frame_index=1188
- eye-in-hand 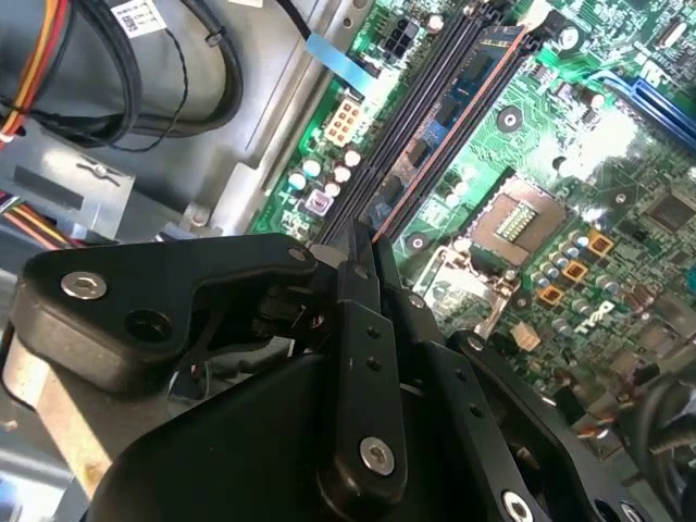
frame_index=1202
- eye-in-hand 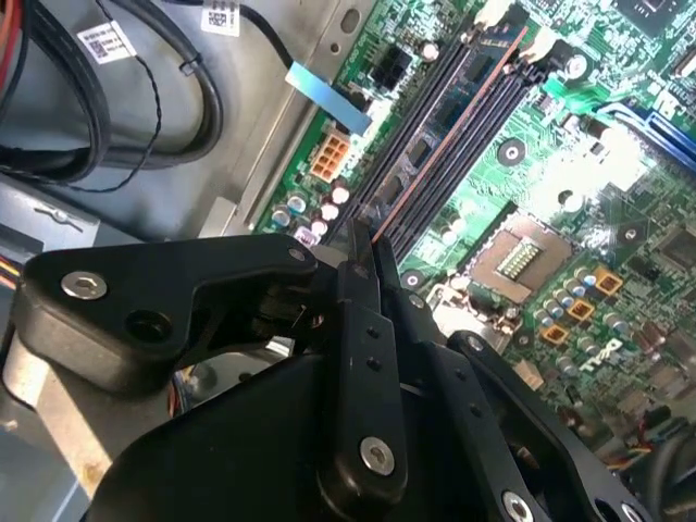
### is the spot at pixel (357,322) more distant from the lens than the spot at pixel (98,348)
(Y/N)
Y

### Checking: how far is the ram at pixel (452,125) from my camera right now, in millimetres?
175 mm

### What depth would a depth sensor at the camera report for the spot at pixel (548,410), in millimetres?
100 mm

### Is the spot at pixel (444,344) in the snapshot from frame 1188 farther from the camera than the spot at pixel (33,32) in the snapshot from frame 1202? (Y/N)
N

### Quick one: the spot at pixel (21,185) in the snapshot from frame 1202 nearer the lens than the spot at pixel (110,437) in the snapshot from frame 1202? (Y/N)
N

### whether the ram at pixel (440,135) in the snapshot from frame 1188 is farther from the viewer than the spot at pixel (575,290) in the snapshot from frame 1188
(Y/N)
N

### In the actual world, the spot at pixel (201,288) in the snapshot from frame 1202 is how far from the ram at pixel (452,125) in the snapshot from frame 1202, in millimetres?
131 mm

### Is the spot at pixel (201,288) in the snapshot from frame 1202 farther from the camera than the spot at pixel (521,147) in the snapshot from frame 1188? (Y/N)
N

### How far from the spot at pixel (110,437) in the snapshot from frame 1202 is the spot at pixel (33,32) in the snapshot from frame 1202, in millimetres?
147 mm

